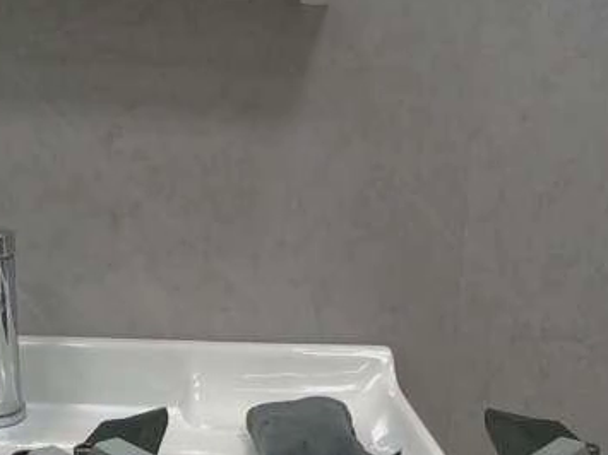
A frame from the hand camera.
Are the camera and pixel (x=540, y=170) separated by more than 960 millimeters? No.
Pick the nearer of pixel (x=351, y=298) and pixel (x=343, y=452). pixel (x=343, y=452)
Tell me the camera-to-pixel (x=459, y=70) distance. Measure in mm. 730
